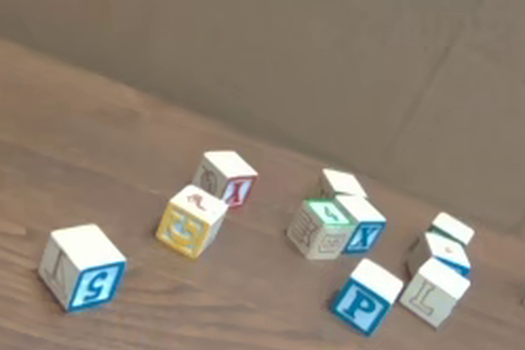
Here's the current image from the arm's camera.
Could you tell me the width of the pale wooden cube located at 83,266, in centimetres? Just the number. 3.9
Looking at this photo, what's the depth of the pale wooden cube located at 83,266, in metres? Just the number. 0.340
